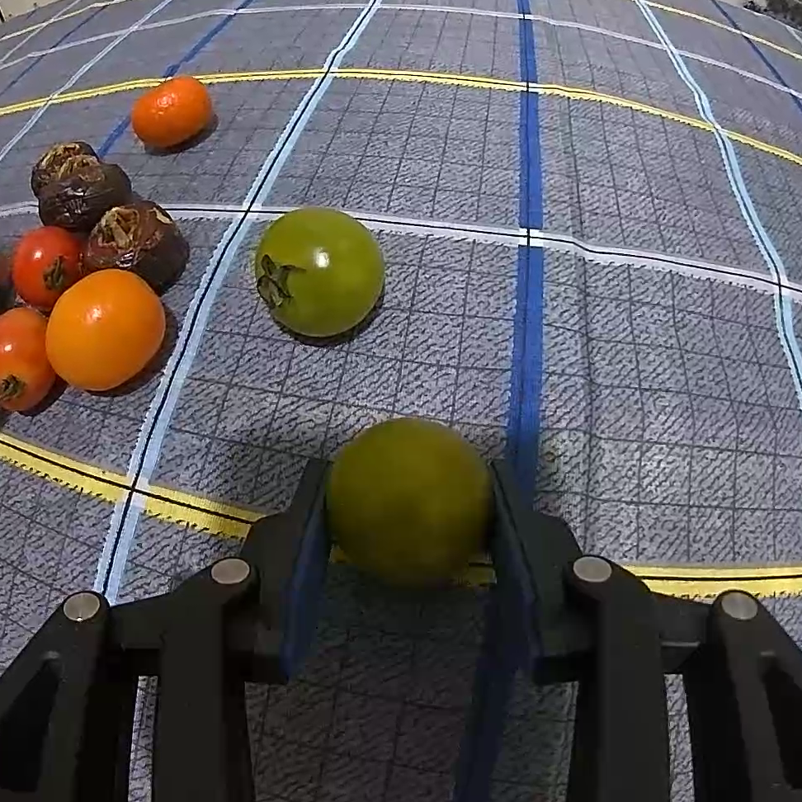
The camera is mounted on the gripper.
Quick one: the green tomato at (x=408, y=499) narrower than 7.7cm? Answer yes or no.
Yes.
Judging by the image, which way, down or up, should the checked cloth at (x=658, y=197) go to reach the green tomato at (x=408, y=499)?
Down.
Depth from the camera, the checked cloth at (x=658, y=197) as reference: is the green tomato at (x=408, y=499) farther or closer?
Closer.
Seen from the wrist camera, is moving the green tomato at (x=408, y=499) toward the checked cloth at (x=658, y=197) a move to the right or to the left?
Right.
